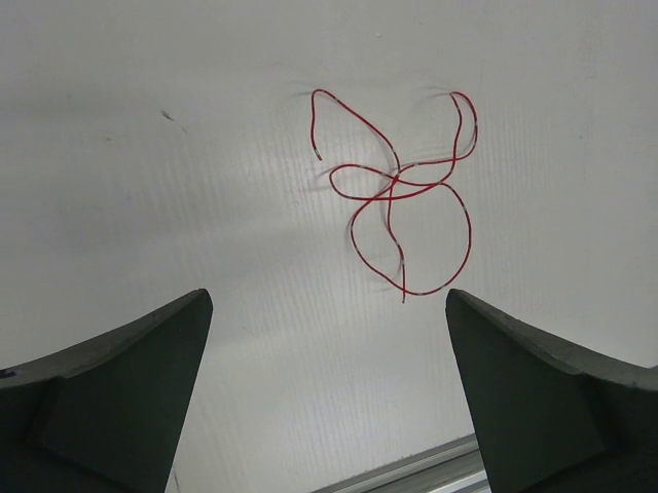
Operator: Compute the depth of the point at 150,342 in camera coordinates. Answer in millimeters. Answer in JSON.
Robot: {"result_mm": 100}
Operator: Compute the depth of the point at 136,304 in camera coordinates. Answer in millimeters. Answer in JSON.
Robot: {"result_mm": 235}
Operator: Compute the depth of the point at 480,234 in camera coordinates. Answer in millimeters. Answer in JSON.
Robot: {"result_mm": 287}
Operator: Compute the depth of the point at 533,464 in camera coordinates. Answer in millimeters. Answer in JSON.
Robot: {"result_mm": 83}
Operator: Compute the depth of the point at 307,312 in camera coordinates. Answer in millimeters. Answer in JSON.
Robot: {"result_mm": 265}
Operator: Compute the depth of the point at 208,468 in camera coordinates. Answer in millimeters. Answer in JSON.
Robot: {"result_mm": 271}
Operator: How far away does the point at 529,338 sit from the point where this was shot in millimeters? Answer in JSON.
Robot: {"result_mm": 91}
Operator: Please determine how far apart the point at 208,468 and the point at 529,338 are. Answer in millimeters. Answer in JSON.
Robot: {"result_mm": 253}
